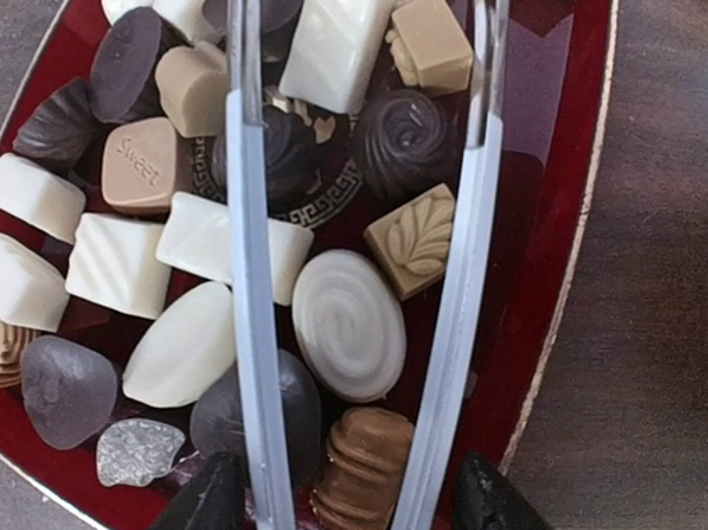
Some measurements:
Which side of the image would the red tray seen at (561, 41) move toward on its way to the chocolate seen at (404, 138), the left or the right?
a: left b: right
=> a: left
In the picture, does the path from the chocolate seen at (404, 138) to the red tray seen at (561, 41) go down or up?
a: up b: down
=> a: up
